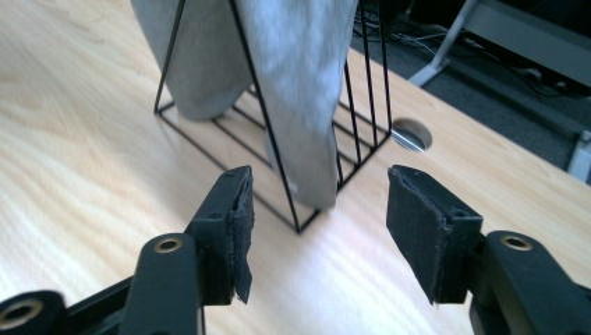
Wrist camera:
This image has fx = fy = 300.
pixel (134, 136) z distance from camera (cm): 28.5
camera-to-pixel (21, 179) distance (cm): 24.4
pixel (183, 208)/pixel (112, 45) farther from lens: pixel (112, 45)
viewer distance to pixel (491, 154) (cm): 33.8
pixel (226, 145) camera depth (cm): 29.3
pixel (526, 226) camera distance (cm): 28.6
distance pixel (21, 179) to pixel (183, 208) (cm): 13.3
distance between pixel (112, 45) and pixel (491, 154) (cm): 45.8
